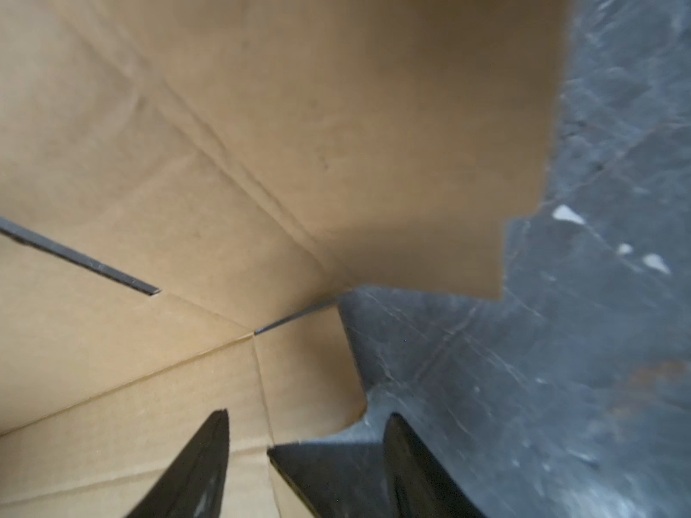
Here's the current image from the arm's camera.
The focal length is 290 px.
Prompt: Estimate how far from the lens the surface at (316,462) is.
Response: 12.1 centimeters

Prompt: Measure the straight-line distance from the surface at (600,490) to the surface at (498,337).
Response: 4.5 centimeters

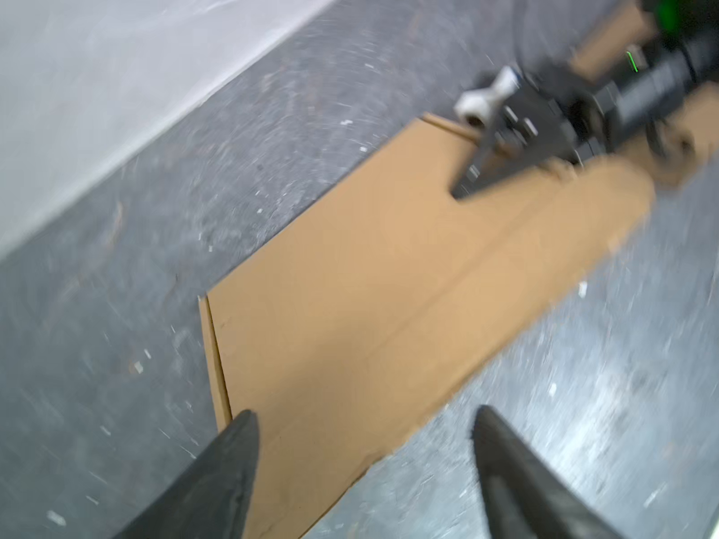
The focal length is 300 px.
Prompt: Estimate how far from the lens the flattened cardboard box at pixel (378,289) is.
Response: 21.2 centimeters

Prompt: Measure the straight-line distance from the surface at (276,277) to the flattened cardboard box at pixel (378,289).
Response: 10.3 centimeters

